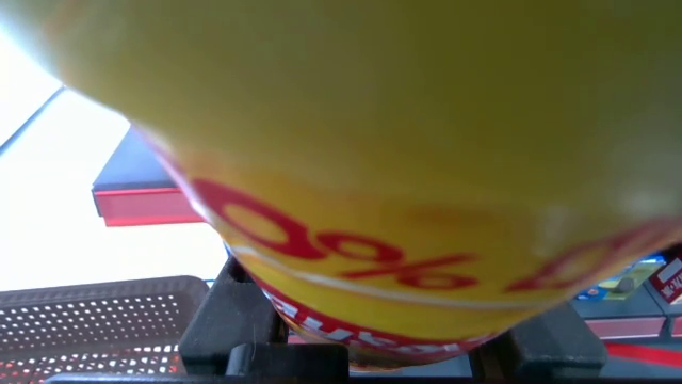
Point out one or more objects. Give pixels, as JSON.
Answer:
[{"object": "close can", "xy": [427, 160]}]

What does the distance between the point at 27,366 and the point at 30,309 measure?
0.074 m

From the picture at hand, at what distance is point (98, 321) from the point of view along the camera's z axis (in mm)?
337

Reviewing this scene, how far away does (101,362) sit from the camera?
34.5 centimetres

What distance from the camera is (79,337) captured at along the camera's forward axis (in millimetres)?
345

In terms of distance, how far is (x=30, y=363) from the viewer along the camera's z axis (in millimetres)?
347

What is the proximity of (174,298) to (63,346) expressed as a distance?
0.135 meters

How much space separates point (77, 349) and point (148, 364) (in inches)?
3.02

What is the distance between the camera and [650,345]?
575 millimetres

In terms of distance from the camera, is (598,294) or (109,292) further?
(598,294)

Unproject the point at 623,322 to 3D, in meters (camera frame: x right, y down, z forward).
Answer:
(0.439, 0.198, 0.542)

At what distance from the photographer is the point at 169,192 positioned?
0.352 meters

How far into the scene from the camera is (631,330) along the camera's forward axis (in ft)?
1.821

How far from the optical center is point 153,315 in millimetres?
336

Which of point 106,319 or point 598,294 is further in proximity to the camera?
point 598,294

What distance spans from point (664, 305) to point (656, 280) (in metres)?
0.040

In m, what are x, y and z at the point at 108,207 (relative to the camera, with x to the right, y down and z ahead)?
(-0.233, 0.013, 0.355)
